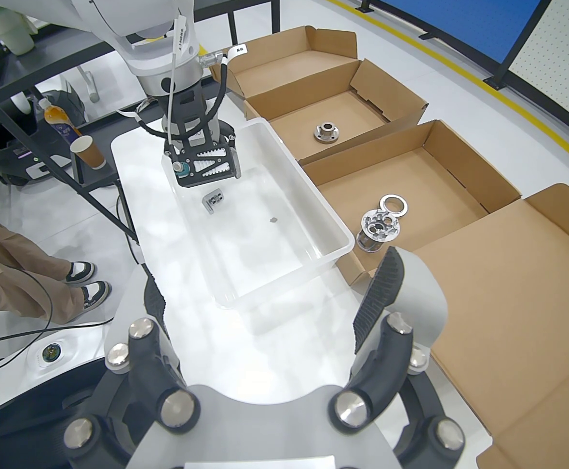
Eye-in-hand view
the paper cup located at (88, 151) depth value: 882 millimeters
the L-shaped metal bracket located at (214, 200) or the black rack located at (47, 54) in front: the L-shaped metal bracket
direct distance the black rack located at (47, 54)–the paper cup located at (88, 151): 429 millimeters
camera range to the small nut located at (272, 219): 425 millimeters
